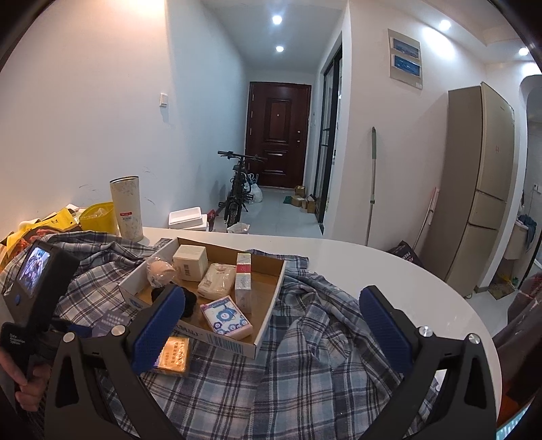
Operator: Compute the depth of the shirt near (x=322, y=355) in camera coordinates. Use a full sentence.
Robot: From where the picture was taken, the shirt near (x=322, y=355) is about 22.3 cm away.
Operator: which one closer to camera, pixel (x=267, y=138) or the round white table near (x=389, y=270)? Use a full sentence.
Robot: In the depth comparison of pixel (x=267, y=138) and the round white table near (x=389, y=270), the closer one is the round white table near (x=389, y=270).
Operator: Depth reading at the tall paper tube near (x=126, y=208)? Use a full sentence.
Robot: The tall paper tube near (x=126, y=208) lies at roughly 42.7 cm from the camera.
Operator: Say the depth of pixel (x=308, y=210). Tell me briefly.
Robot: The distance from the camera to pixel (x=308, y=210) is 305.1 cm.
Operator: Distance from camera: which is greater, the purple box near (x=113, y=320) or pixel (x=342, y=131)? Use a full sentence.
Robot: Looking at the purple box near (x=113, y=320) and pixel (x=342, y=131), the one further back is pixel (x=342, y=131).
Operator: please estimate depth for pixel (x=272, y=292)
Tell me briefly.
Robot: The z-distance from the camera to pixel (x=272, y=292) is 34.7 cm.
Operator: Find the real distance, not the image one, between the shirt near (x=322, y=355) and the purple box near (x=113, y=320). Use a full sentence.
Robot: The shirt near (x=322, y=355) and the purple box near (x=113, y=320) are 31.8 cm apart.
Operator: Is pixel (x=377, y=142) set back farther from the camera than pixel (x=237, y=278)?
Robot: Yes.
